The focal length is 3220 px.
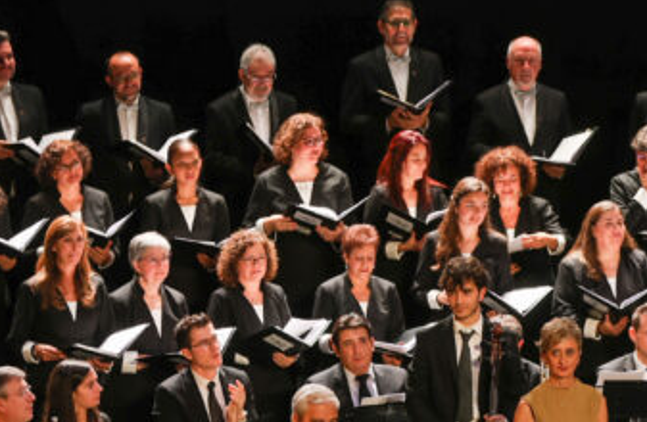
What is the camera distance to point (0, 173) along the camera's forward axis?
17.7 m

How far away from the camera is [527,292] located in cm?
1536

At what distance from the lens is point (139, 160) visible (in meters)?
17.6

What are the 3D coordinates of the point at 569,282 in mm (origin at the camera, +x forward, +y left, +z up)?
(16683, -1274, -373)

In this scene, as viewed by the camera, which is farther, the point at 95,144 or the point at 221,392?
the point at 95,144

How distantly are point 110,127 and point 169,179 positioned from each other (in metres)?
0.96

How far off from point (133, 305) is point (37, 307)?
1.87 ft

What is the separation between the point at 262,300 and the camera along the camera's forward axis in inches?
639

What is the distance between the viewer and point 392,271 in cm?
1792

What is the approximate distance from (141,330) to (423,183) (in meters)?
2.71

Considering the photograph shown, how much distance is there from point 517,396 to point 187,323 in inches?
60.9

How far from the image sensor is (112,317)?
16.0m

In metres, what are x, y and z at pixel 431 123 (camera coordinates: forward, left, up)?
(18.75, -0.63, 0.51)

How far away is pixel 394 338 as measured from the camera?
16.3 metres

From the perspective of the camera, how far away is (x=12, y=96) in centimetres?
1809

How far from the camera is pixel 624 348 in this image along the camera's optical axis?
17.5m

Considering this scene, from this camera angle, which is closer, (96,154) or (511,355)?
(511,355)

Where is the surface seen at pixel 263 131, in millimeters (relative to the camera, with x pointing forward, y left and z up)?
(18328, 337, 452)

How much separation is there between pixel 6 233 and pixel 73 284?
1249 mm

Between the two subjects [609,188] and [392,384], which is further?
[609,188]

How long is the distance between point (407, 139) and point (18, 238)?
2.42 metres
